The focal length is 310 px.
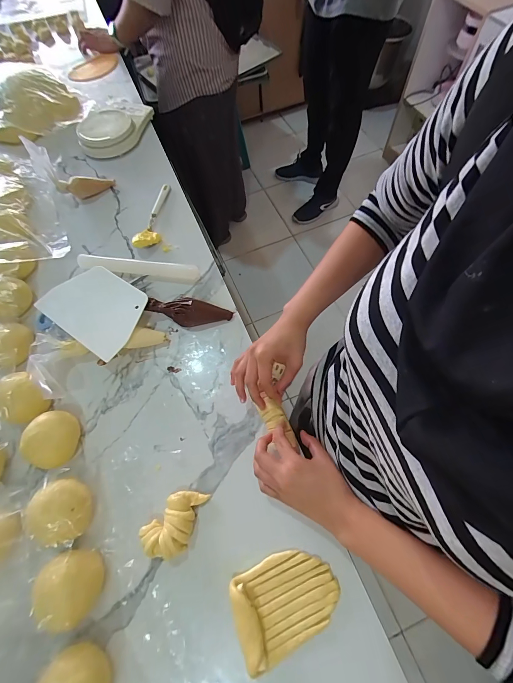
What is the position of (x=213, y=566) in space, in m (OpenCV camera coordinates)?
(-0.053, 0.273, 0.374)

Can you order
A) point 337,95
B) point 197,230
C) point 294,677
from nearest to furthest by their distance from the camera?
point 294,677
point 197,230
point 337,95

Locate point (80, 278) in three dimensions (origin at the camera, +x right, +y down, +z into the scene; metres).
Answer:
(-0.299, -0.107, 0.523)

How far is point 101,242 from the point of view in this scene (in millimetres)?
616

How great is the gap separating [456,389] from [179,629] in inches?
15.88

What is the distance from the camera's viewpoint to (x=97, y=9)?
124.3 cm

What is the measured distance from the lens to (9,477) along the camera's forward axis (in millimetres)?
424

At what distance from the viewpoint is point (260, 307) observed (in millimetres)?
1441

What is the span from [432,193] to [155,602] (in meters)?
0.526

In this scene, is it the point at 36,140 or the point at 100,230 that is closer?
the point at 100,230

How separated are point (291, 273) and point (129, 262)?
1.077m

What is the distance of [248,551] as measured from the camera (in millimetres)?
378

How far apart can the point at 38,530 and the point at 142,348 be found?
25.9cm

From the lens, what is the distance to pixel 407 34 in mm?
1625

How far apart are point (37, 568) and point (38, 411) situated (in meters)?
0.198

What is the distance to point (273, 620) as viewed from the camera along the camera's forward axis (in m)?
0.346

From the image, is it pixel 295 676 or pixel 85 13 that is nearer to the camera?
pixel 295 676

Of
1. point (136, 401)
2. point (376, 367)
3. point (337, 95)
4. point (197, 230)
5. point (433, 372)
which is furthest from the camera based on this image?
point (337, 95)

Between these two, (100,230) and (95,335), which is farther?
(100,230)

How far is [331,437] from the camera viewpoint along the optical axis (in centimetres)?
37.4

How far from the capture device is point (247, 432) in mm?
439

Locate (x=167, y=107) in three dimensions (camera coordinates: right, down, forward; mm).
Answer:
(-307, -809, 1060)

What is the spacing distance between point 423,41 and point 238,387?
1752mm
